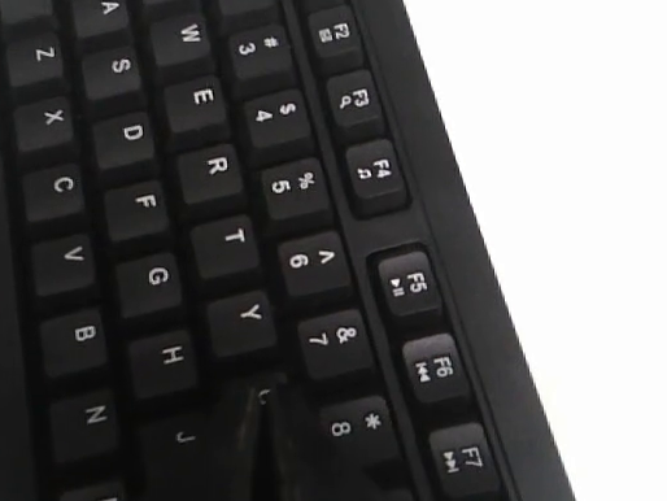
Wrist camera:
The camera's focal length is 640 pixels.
Operator: Depth of the keyboard seen at (x=156, y=201) from the viewer? Reply in plain English.
Robot: Maybe 6.1 inches.
Operator: To aim the TCP right at the keyboard seen at (x=156, y=201), is that up or down in the image? Reply in plain English.
Robot: In the picture, up.
Operator: Checking alignment with the keyboard seen at (x=156, y=201): does the arm go left or right? Reply in plain English.
Robot: Left, I think.
